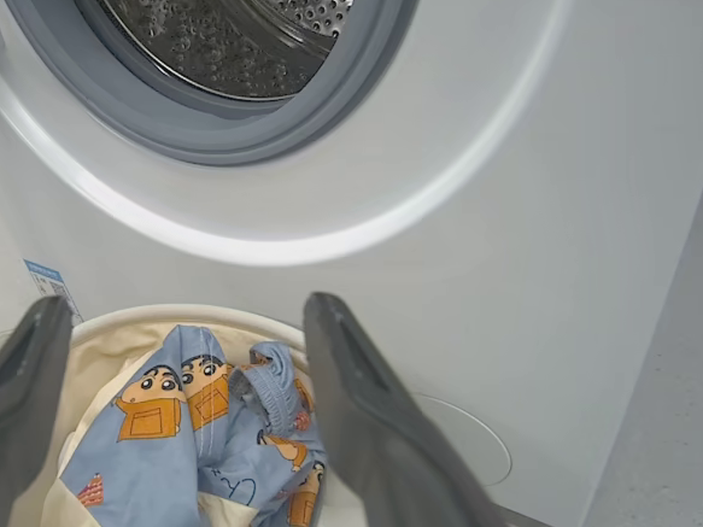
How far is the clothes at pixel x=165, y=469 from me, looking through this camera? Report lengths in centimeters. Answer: approx. 33.2 cm
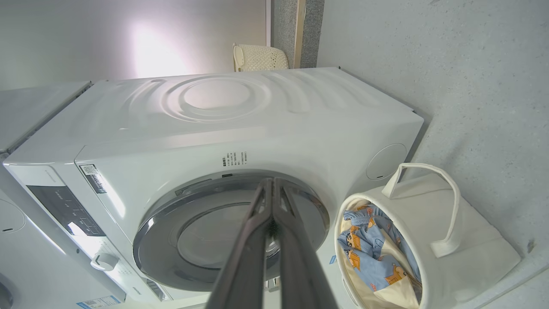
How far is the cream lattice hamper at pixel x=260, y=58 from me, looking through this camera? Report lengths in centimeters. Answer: approx. 97.0 cm
